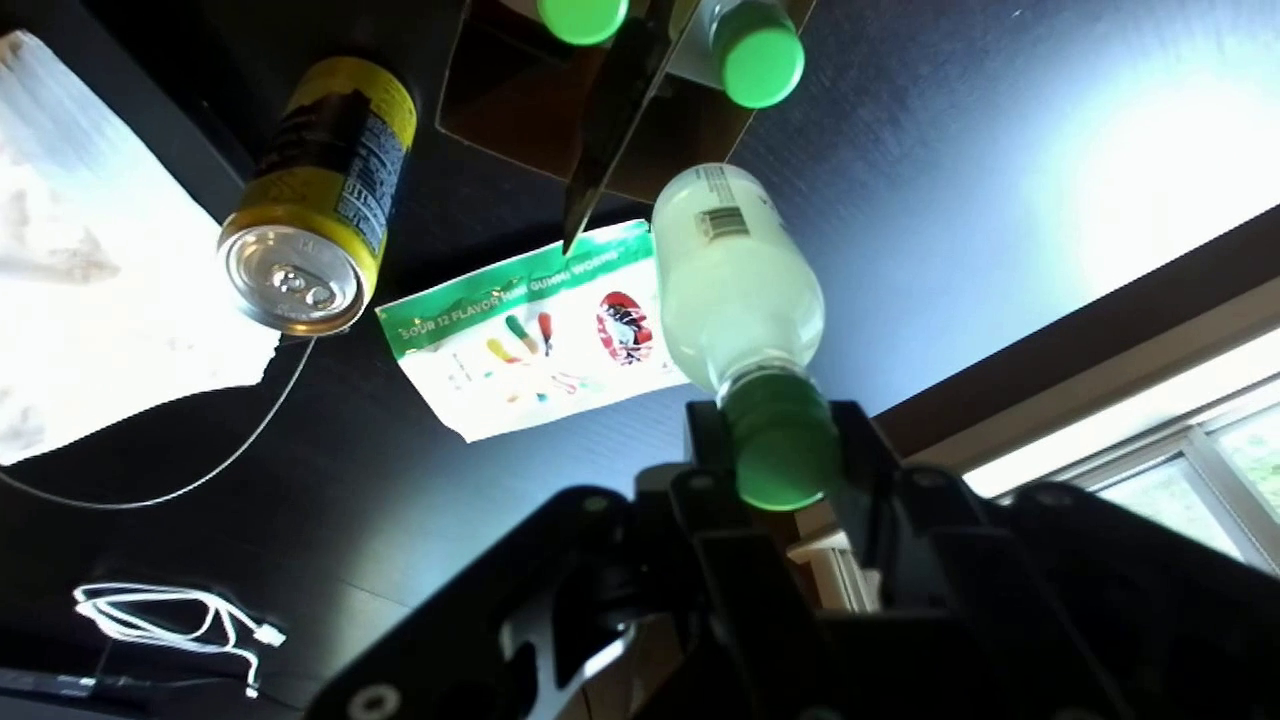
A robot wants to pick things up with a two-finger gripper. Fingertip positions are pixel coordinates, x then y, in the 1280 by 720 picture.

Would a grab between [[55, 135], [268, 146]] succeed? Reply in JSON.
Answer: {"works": false, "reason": "finger_hits_object"}

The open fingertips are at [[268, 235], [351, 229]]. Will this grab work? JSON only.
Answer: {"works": false, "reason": "too_narrow"}

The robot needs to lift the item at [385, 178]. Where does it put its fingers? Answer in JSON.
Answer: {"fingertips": [[206, 190], [404, 268]]}

